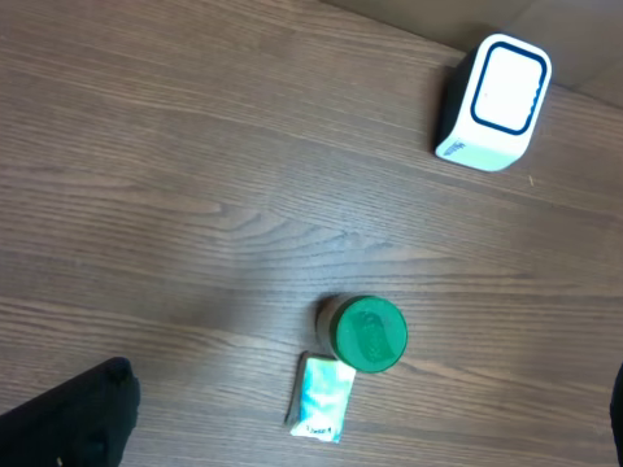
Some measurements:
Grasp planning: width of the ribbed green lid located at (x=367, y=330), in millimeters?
68
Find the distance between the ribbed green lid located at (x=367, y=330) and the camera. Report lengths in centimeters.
36.6
